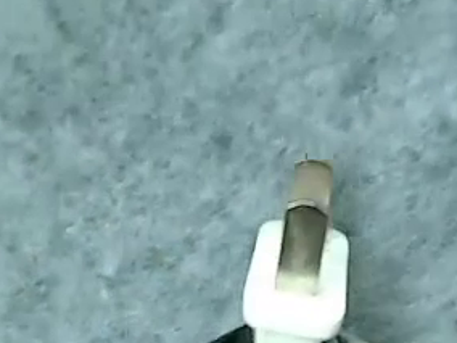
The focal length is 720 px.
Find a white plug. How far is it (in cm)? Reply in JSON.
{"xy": [295, 293], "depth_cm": 10.9}
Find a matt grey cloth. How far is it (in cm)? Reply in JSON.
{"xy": [73, 60], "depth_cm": 10.8}
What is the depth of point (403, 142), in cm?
11.3
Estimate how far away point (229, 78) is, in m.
0.109
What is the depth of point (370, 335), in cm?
12.9
